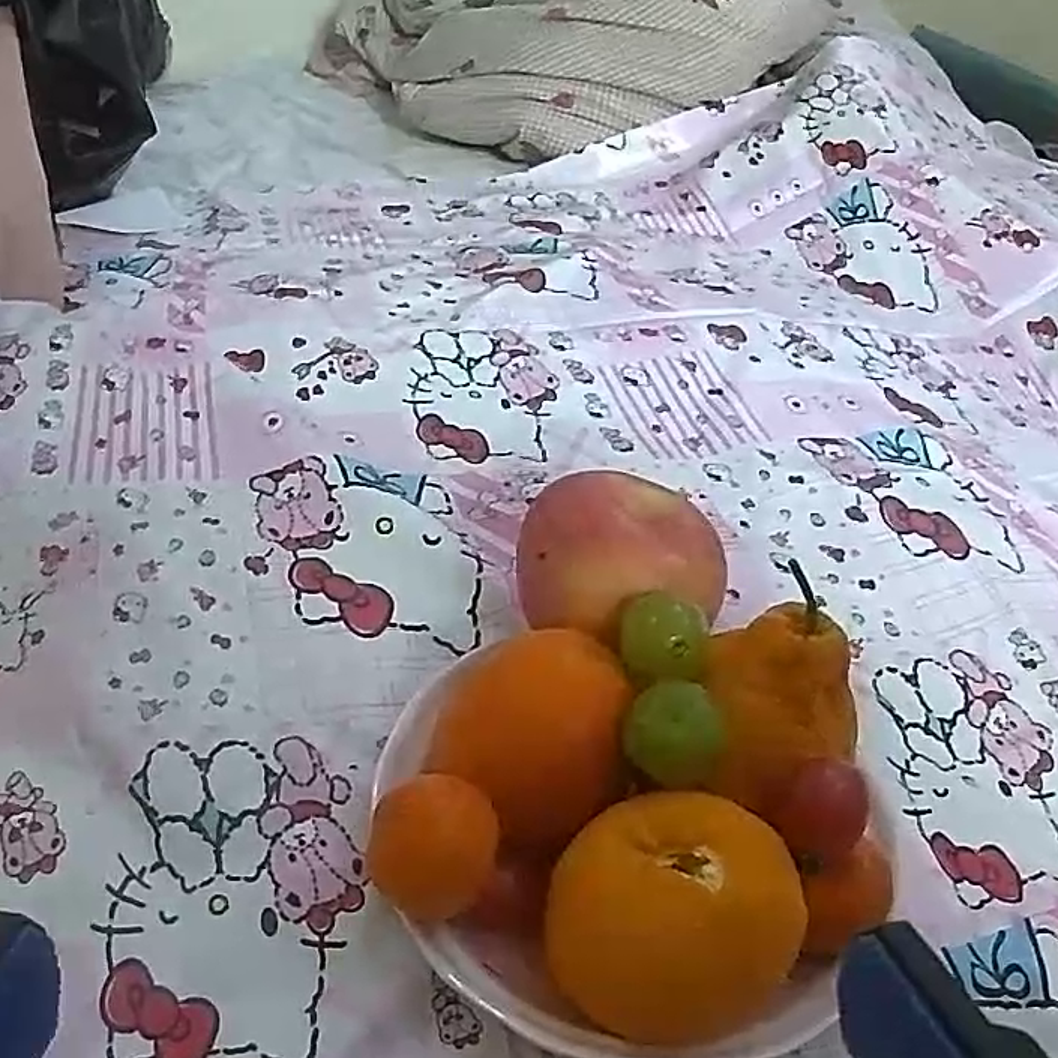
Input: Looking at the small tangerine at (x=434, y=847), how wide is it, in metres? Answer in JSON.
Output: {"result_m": 0.040}
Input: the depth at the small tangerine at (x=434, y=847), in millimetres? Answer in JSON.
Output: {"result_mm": 270}
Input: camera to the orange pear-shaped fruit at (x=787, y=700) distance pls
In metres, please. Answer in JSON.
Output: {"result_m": 0.295}
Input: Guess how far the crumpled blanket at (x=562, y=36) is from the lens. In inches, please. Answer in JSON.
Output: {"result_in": 30.9}
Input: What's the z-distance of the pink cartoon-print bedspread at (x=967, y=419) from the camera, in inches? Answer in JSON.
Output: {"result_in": 22.8}
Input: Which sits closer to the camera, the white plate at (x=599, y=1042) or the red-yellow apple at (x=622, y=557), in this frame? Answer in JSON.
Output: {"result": "white plate"}
